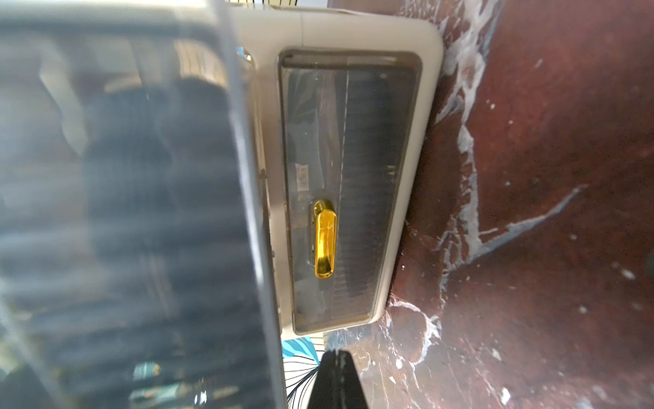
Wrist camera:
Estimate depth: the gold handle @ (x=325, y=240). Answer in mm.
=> ~161 mm
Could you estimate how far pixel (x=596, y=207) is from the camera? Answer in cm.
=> ~7.4 cm
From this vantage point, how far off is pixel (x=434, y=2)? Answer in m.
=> ~0.137 m
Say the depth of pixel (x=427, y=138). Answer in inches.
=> ~6.0 in
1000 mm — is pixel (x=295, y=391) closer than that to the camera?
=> yes
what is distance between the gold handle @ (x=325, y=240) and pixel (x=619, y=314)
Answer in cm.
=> ~12.1 cm
